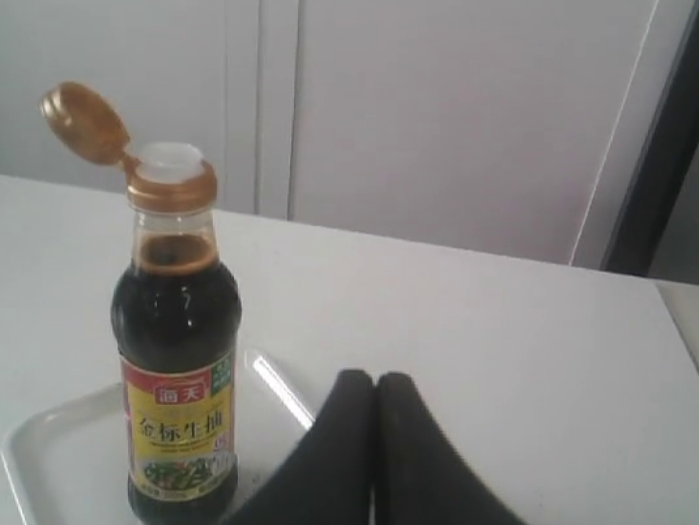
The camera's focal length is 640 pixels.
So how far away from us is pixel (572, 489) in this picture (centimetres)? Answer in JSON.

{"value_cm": 46.1}

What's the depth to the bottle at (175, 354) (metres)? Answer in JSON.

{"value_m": 0.332}

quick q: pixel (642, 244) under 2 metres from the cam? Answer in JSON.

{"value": true}

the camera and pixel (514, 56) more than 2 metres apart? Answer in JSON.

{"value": false}

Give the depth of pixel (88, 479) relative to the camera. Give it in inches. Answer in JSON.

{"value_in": 17.4}

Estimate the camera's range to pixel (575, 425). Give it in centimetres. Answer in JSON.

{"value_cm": 51.6}

